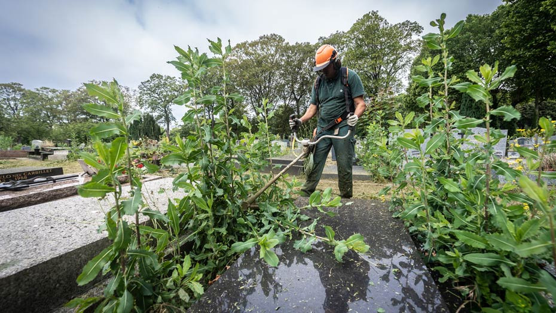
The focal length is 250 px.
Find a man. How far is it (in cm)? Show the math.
Position in the image: (333, 117)
Endpoints: (335, 49), (341, 195)
Size in pixels = √((341 - 335)² + (195 - 49)²) = 146 px
Physical size ≈ 180.9 cm
Distance = focal length · physical size / size in pixels = 250 · 180.9 / 146 = 309.8 cm
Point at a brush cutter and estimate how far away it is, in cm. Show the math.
Position in the image: (305, 152)
Endpoints: (241, 205), (353, 126)
Size in pixels = √((353 - 241)² + (205 - 126)²) = 137 px
Physical size ≈ 146.4 cm
Distance = focal length · physical size / size in pixels = 250 · 146.4 / 137 = 267.2 cm
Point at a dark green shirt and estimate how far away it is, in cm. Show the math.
Position in the image: (335, 96)
Endpoints: (318, 125), (355, 72)
Size in pixels = √((355 - 318)² + (125 - 72)²) = 65 px
Physical size ≈ 79.7 cm
Distance = focal length · physical size / size in pixels = 250 · 79.7 / 65 = 306.5 cm
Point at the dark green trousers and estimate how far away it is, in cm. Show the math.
Position in the image: (341, 162)
Endpoints: (309, 195), (345, 125)
Size in pixels = √((345 - 309)² + (195 - 125)²) = 79 px
Physical size ≈ 98.7 cm
Distance = focal length · physical size / size in pixels = 250 · 98.7 / 79 = 312.3 cm
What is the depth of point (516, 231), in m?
1.163
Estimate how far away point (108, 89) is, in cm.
137.0
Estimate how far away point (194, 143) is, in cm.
176.6
